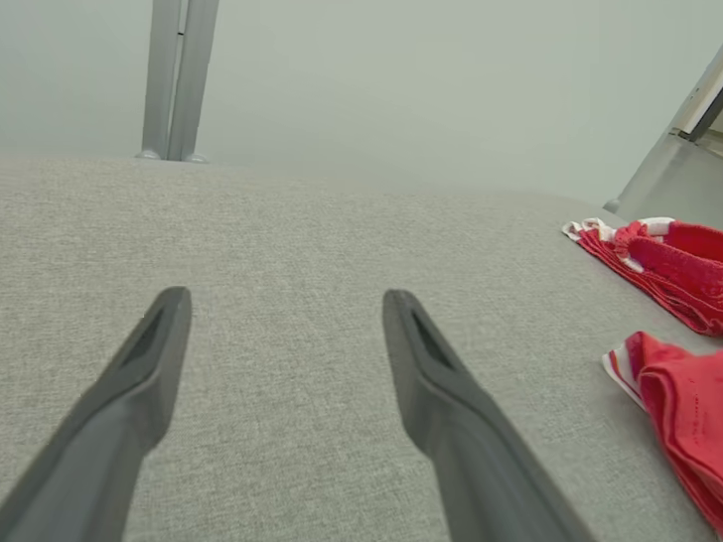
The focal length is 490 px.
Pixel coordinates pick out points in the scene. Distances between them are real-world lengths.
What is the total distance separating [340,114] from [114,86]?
33.3 cm

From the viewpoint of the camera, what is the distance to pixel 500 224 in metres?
0.476

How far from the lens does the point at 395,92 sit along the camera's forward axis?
2.542 feet

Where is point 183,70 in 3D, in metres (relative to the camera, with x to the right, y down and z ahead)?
(-0.233, -0.267, 0.607)

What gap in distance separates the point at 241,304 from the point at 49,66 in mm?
498

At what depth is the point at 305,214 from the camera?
0.358 m

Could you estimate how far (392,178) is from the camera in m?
0.875

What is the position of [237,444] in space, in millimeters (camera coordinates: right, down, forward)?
(-48, 68, 184)

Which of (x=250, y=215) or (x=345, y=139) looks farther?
(x=345, y=139)

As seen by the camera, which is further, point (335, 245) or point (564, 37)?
point (564, 37)

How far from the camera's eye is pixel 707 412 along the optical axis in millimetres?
283

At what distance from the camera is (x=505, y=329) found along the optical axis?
0.319 meters

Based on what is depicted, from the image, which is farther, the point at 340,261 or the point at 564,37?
the point at 564,37

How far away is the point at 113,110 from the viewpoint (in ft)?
1.947

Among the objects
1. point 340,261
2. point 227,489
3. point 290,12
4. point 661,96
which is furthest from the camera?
point 661,96

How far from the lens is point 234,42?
61.8cm

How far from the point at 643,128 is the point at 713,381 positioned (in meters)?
0.946

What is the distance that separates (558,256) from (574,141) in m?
0.663

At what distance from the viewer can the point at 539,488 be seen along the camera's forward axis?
0.226 feet

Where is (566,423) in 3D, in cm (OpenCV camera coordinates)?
(10.5, 7.9, 27.1)

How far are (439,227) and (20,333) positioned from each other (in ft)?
1.050

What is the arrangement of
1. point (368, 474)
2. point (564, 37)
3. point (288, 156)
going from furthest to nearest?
1. point (564, 37)
2. point (288, 156)
3. point (368, 474)

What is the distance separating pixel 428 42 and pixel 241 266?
606mm
